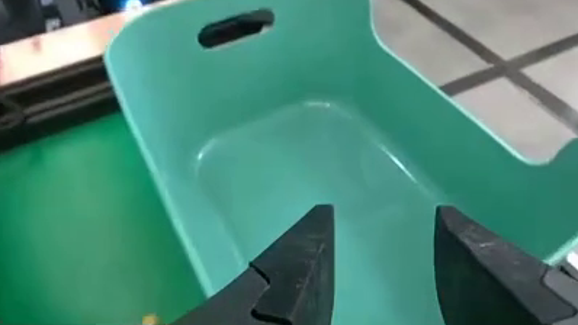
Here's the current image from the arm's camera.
Tell me how far it is between the surface at <115, 28> and the surface at <9, 125>. Answer in centimeters. Roughly is fine. Leave out the unit.
Answer:
18
What is the depth value of the surface at <31, 170>, in centimeters? Roughly is fine. Leave out the unit.
Answer:
41
Which is the far one, the surface at <9, 125> or the surface at <9, 7>?
Answer:
surface at <9, 7>
Okay, the surface at <115, 28> versus the surface at <257, 54>: which one's closer to the camera?
Answer:
surface at <257, 54>
How far is the surface at <259, 57> from the surface at <9, 7>, in centimeters? Roughly is fine. Leave out the unit.
Answer:
206
Where along the depth axis is the surface at <259, 57>, counting from the camera, in centimeters? Roughly is fine. Leave out the unit.
Answer:
38
Check whether the distance from the camera to the surface at <166, 231> is below 84 centimetres. Write 1 for yes and 0 for no.
Answer:
1
